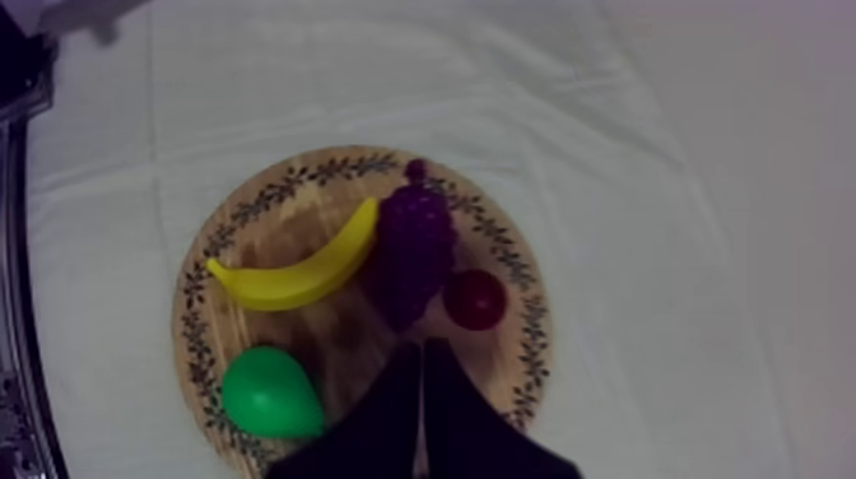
Prompt: If the small red fruit @ (474, 293) stays put and the banana is nudged so they separate, which way is the banana nudged, right or left, as the camera sees it?
Response: Left

Prompt: Cropping steadily from the right border, which object starts losing pixels first: the banana or the small red fruit @ (474, 293)?
Response: The small red fruit

Prompt: Gust hitting the round wooden board @ (283, 213) on its centre-facing side: would it move right or left in the photo?
Response: Left

